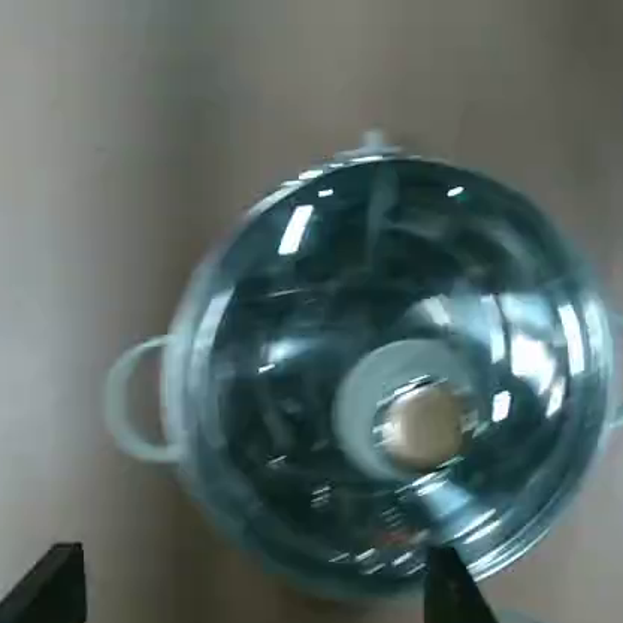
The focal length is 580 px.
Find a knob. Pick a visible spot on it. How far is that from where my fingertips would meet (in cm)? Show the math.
Where the fingertips would meet: pixel (258, 554), depth ≈ 15.6 cm
Knob: pixel (416, 425), depth ≈ 24.3 cm
Ahead = object depth - fingertip depth = 24.3 - 15.6 = 8.7 cm
Right of the fingertips ≈ 6.1 cm
Down from the fingertips ≈ -2.6 cm
Distance = √(ahead² + right² + down²) = √(8.7² + 6.1² + (-2.6)²) = 10.9 cm
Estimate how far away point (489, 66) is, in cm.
41.4
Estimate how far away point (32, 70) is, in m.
0.393
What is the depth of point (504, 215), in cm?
31.4
